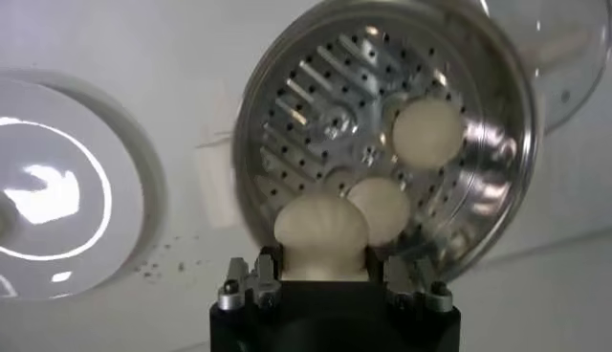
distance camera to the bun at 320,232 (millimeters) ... 229
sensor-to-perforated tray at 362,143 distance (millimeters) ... 361
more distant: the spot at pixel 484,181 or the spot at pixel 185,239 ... spot at pixel 185,239
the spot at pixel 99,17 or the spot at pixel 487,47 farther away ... spot at pixel 99,17
